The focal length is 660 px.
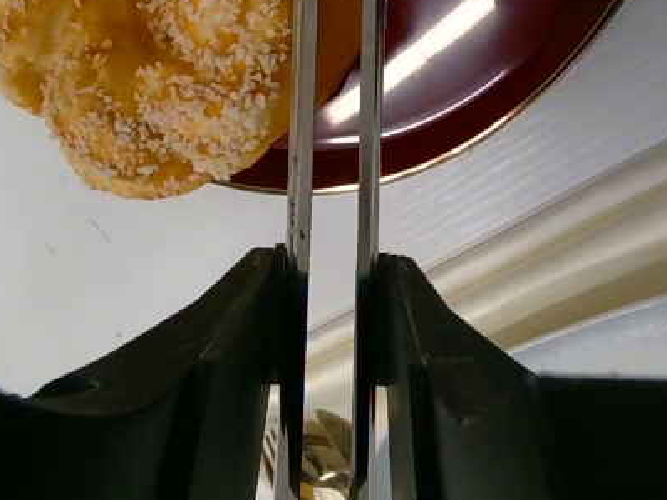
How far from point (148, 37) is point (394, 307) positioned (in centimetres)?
16.2

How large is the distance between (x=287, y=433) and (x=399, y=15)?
16.0 centimetres

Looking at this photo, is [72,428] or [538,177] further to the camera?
[538,177]

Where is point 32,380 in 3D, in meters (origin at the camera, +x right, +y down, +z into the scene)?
(-0.203, 0.087, 0.457)

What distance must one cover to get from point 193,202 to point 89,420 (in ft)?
0.931

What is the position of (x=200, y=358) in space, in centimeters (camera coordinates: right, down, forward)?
(-1.7, 1.4, 8.9)

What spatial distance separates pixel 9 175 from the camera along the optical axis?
0.373 meters

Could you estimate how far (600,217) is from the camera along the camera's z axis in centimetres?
23.8

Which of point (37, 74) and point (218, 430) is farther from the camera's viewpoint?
point (37, 74)

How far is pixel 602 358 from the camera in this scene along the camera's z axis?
257 millimetres

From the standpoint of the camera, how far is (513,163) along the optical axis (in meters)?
0.248

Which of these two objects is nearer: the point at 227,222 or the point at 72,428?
the point at 72,428

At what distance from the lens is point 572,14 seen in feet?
0.675

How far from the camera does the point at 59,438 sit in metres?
0.048

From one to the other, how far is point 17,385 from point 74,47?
323 millimetres

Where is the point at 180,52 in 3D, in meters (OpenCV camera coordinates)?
(-0.048, -0.062, 0.203)

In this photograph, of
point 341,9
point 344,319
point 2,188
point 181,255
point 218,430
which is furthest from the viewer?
point 2,188

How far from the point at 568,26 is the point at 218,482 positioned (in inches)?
7.10

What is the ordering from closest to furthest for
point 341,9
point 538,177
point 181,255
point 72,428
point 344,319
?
point 72,428
point 341,9
point 538,177
point 344,319
point 181,255

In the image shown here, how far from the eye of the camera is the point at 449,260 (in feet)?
0.915

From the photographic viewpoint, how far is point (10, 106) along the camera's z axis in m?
0.347

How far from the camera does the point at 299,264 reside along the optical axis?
0.462 ft

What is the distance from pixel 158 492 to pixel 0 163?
0.359m
